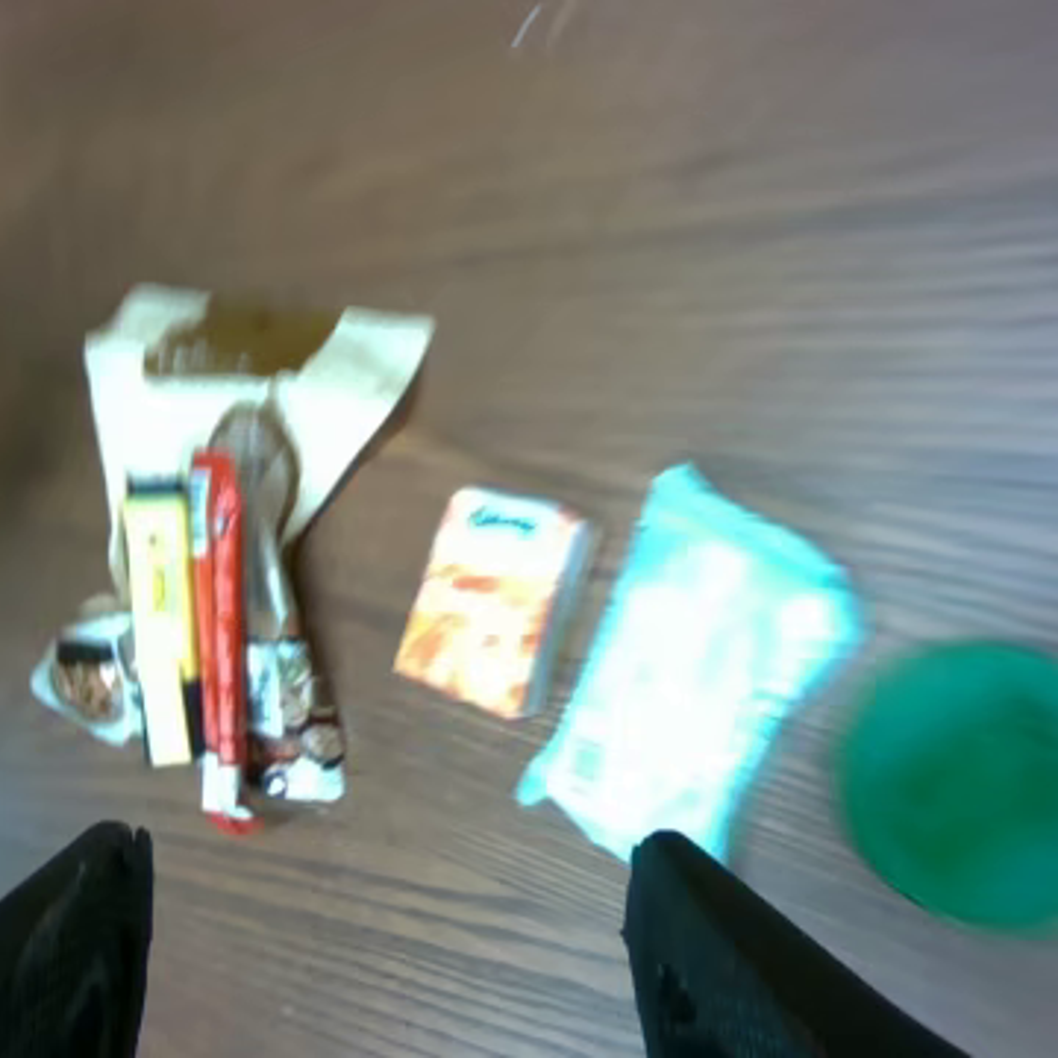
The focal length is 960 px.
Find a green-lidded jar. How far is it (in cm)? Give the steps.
Position in the image: (988, 768)
Endpoints: (994, 642), (994, 927)
Span in pixels = 927 − 642 = 285 px
Real span ≈ 6.4 cm
Depth = focal length × real span ÷ span in pixels = 960 × 6.4 ÷ 285 = 21.6 cm
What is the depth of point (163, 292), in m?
0.48
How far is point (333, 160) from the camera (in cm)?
43.6
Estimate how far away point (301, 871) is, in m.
0.40
